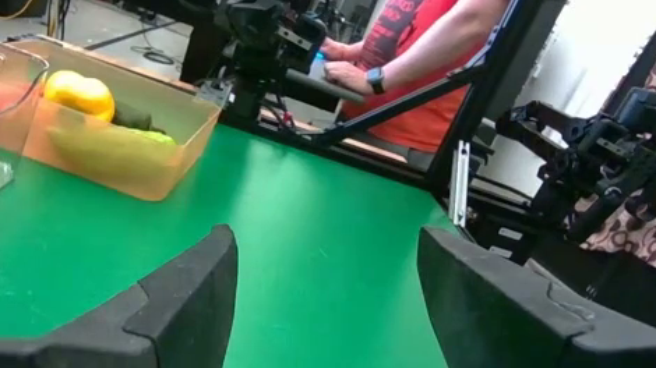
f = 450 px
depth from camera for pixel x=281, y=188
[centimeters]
approx. 60.3 cm

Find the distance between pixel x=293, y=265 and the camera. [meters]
approx. 0.447 m

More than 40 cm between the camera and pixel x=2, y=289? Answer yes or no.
no

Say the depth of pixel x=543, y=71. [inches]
approx. 159.4 in

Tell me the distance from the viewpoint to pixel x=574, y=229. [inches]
approx. 32.4 in

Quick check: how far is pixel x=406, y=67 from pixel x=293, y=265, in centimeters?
approx. 68.9 cm

